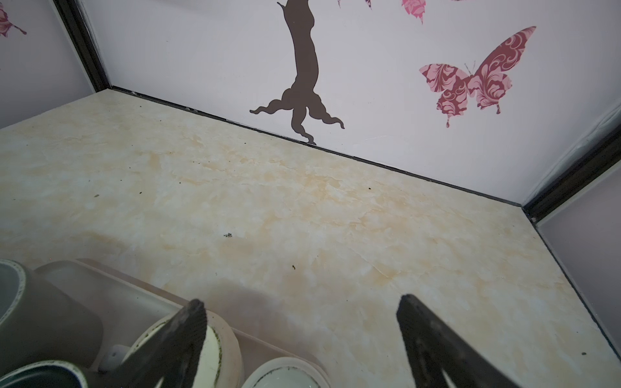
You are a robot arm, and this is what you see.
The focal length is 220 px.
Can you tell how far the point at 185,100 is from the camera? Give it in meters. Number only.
0.620

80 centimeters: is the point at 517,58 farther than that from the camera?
no

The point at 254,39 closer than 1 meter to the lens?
yes

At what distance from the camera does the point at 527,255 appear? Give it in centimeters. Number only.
39.9

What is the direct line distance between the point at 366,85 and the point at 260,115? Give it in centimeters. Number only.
27.8

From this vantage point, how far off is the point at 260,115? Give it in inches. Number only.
23.2

